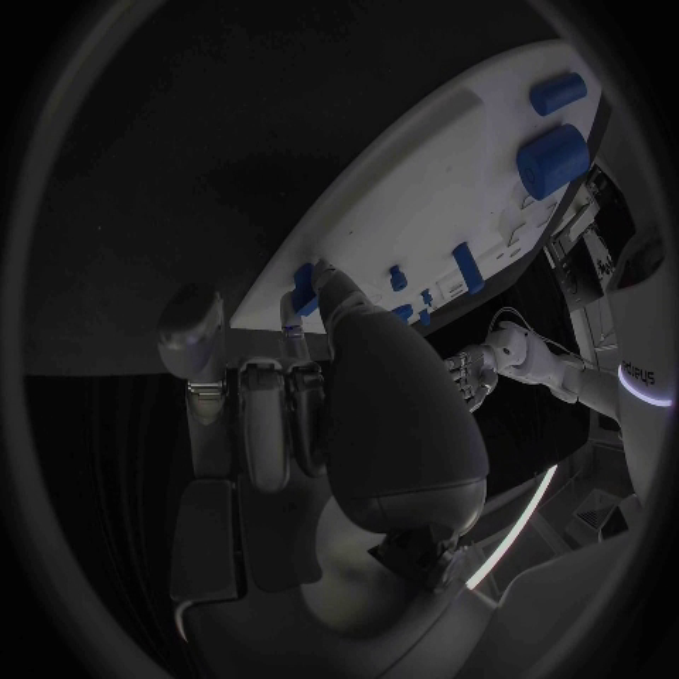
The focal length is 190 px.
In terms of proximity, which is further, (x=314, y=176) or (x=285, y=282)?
(x=285, y=282)

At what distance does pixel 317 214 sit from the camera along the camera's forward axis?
0.109 metres

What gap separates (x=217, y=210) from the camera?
0.095m

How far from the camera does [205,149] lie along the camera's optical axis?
6.5cm

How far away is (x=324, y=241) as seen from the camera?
120 millimetres

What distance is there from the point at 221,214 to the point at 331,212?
0.071 m

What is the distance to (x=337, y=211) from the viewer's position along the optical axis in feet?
0.332

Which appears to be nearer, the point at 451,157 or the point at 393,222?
the point at 451,157

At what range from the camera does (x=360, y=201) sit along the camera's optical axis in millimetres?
98

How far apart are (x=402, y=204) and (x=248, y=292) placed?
0.463 ft

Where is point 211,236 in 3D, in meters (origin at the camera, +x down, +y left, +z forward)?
(-0.056, 0.085, 0.108)

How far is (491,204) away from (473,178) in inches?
2.15

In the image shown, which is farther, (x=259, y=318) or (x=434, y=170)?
(x=259, y=318)

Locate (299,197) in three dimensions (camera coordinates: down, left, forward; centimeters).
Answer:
(-7.4, 2.3, 11.0)

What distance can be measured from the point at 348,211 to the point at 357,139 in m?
0.037

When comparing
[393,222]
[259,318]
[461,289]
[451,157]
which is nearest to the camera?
[451,157]

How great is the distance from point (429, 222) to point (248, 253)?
0.466 feet

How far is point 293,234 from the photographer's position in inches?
4.78

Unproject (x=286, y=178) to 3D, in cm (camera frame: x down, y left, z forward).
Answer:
(-7.7, 2.9, 9.8)

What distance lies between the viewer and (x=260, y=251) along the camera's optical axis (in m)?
0.135

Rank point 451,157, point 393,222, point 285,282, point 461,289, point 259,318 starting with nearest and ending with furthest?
point 451,157
point 393,222
point 285,282
point 259,318
point 461,289

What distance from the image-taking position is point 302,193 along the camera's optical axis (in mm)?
109

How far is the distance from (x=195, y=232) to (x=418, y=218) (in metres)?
0.155
